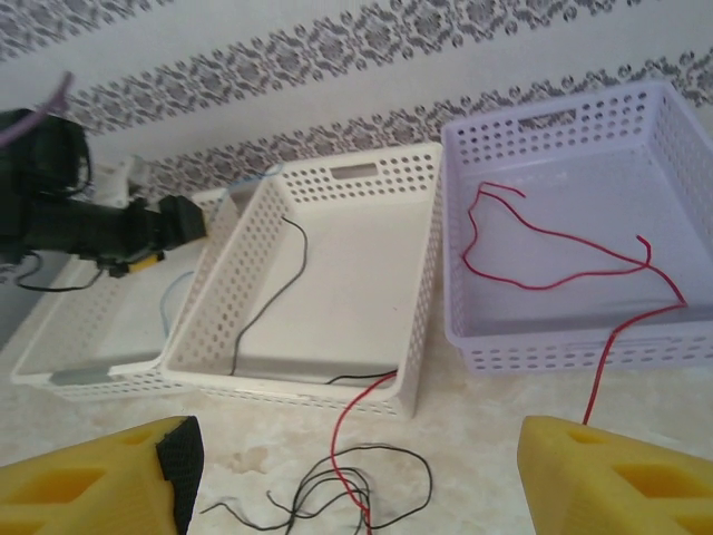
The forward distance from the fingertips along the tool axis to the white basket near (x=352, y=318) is 0.365m.
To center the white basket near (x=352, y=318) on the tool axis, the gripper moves 0.004m to the left and 0.196m down.
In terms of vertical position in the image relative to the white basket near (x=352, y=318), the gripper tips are further down.
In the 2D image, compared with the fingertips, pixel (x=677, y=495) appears lower.
